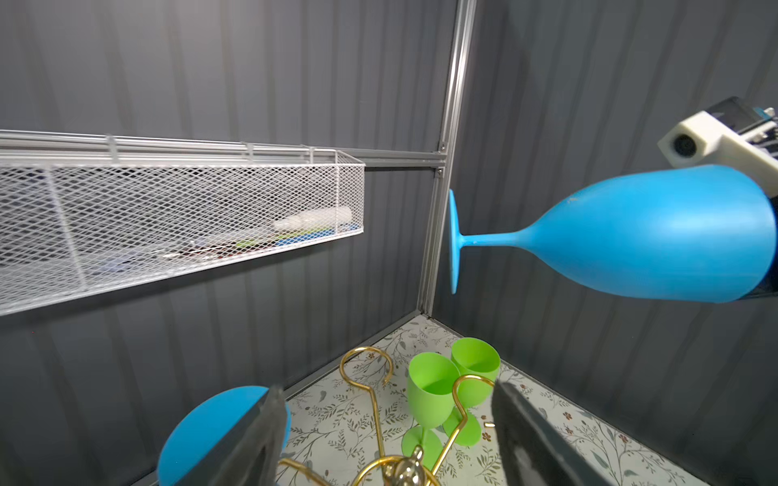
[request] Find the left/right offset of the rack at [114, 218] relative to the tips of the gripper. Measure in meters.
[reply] 0.270 to the left
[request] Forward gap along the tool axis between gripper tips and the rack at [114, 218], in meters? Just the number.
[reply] 0.187
